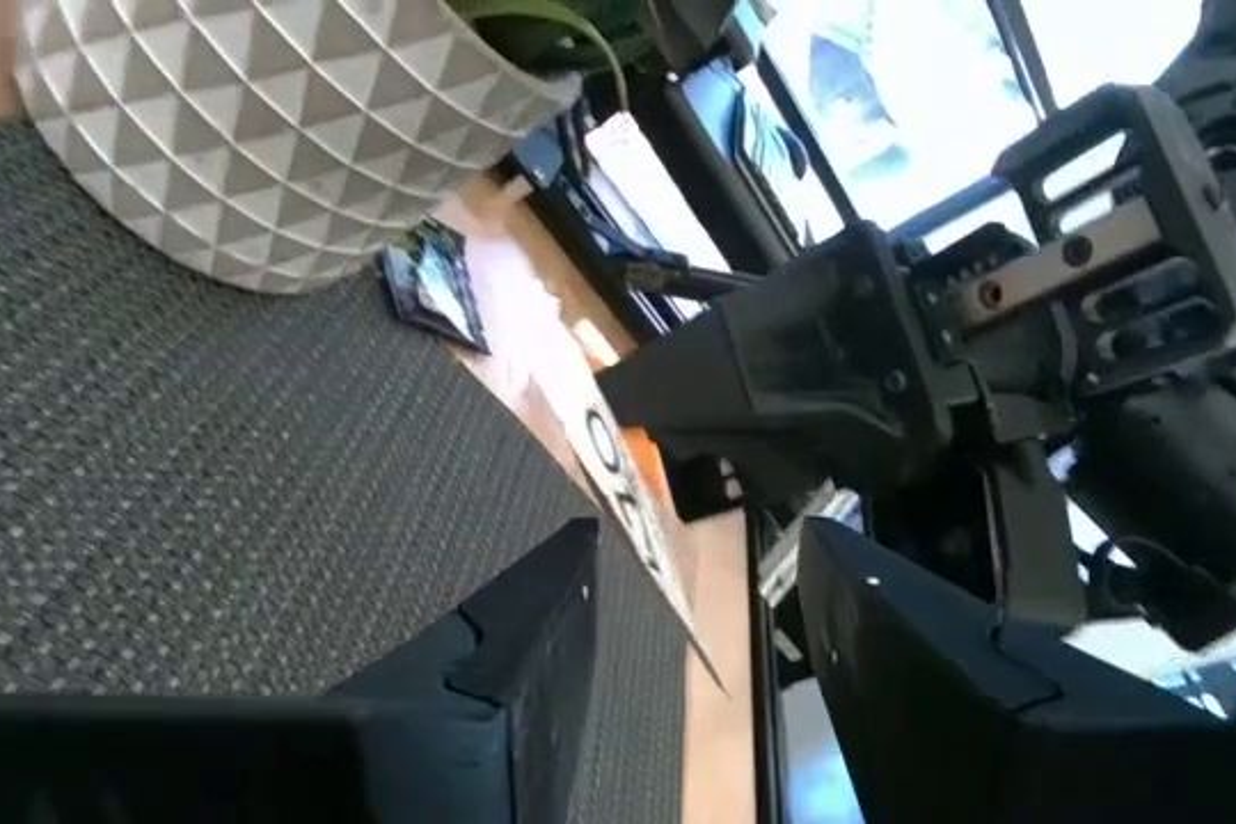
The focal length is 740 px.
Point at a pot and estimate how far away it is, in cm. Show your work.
Position in the image: (262, 115)
Endpoints: (51, 146), (509, 146)
Size in the image = 509 − 51 = 458 px
Actual size ≈ 14.0 cm
Depth = focal length × actual size ÷ size in the image = 740 × 14.0 ÷ 458 = 22.6 cm
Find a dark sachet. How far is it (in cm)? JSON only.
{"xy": [433, 280], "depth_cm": 37.2}
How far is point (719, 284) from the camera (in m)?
0.524
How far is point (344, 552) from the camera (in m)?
0.259
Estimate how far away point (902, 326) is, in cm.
17.8
